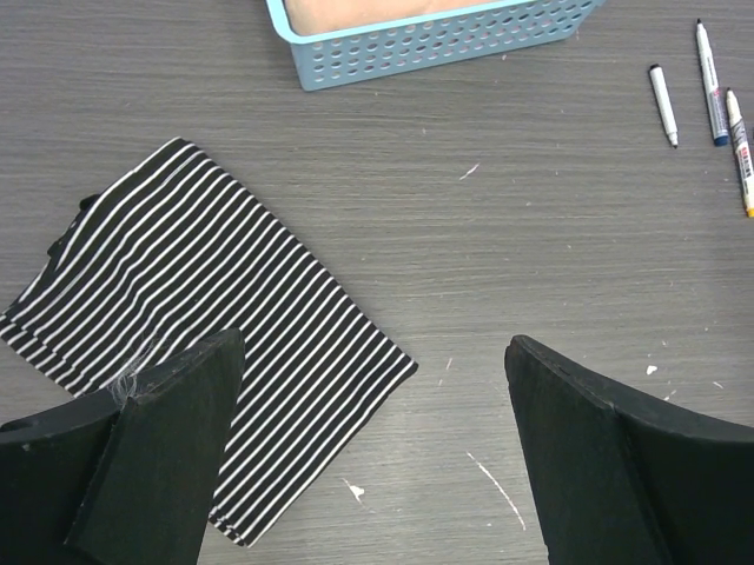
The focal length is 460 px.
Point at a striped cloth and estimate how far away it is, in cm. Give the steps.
Pixel: (200, 307)
Edges: (75, 219), (334, 458)
Span in the image = √((334 − 75)² + (458 − 219)²) = 352 px
True span ≈ 27.5 cm
Distance from the camera = focal length × true span / span in the image = 460 × 27.5 / 352 = 35.9 cm
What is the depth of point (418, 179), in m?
0.414
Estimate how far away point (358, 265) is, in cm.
39.8
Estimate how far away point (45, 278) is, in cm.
36.4
